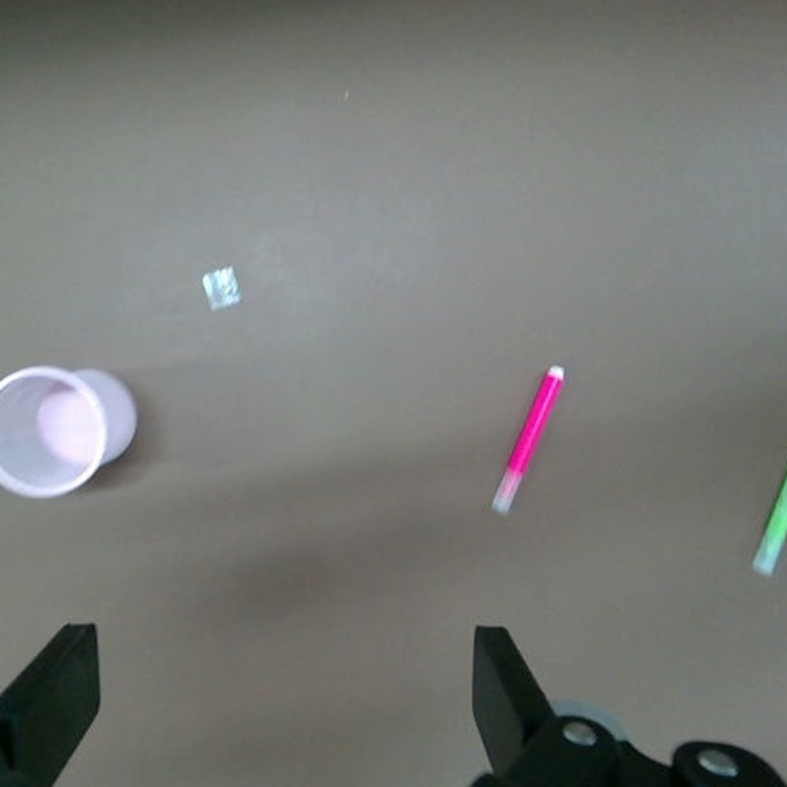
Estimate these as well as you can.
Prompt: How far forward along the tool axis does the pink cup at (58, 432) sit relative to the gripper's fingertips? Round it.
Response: 0.36 m

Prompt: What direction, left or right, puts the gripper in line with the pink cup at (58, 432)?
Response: Left

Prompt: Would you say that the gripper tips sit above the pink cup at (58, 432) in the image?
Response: No

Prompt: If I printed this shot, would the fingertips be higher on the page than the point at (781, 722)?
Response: Yes

